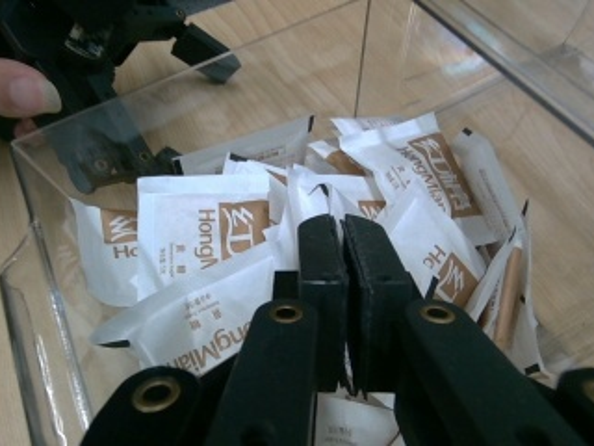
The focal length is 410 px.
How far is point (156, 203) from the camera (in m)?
0.151
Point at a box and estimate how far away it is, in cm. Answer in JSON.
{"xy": [413, 69], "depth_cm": 16.8}
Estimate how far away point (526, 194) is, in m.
0.231
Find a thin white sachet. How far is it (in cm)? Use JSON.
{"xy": [437, 253], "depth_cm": 14.8}
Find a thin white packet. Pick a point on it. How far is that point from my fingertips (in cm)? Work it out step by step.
Where the fingertips would meet: pixel (333, 246), depth ≈ 11.2 cm
Thin white packet: pixel (203, 210), depth ≈ 15.2 cm
Ahead = object depth - fingertip depth = 15.2 - 11.2 = 4.0 cm
Right of the fingertips ≈ -4.6 cm
Down from the fingertips ≈ -1.1 cm
Distance = sqrt(ahead^2 + right^2 + down^2) = sqrt(4.0^2 + (-4.6)^2 + (-1.1)^2) = 6.2 cm
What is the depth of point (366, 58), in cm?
18.6
